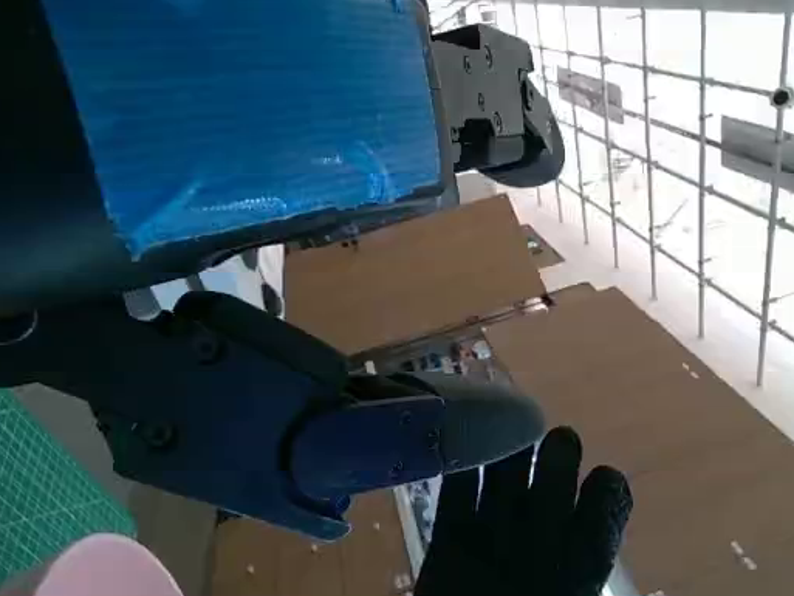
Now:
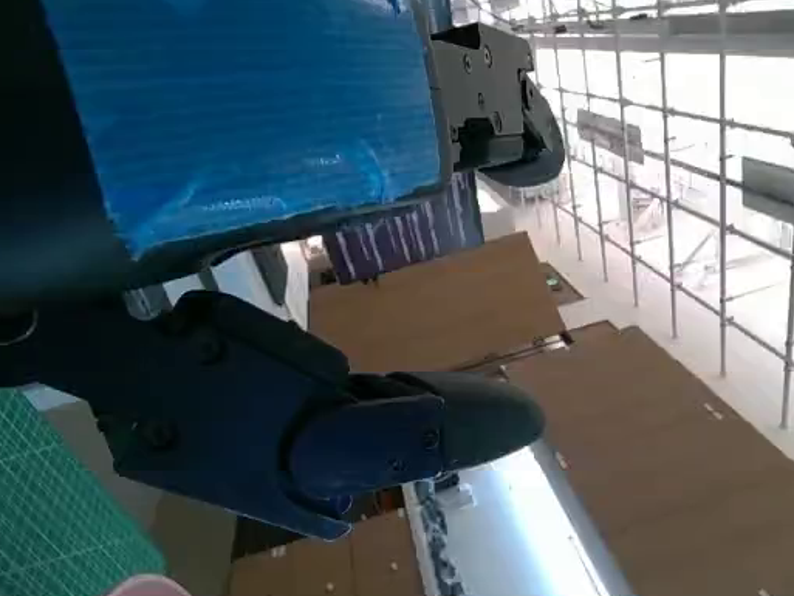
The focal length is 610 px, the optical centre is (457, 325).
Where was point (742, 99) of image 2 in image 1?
[721, 57]
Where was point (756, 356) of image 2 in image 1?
[733, 317]
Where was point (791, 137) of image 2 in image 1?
[770, 95]
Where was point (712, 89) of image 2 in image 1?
[693, 46]
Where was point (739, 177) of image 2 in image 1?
[718, 136]
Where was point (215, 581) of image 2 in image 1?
[200, 545]
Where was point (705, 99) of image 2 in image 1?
[685, 57]
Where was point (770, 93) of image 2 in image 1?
[749, 50]
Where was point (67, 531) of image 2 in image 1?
[28, 495]
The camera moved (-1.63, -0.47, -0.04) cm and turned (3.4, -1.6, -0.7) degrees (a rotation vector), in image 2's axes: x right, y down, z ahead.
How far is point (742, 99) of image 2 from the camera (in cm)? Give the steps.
Same point in image 1: (721, 57)
Lens distortion: small
Without the rotation = (721, 57) rotated by (-3.4, 1.6, 0.7) degrees = (738, 99)
Shift in x = 738 - 742 = -4 px, too small to triangulate
Depth ≈ 320.2 cm
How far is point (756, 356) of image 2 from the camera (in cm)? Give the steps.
Same point in image 1: (733, 317)
Lens distortion: small
Without the rotation = (733, 317) rotated by (-3.4, 1.6, 0.7) degrees = (754, 357)
Shift in x = 754 - 756 = -2 px, too small to triangulate
Depth ≈ 356.1 cm
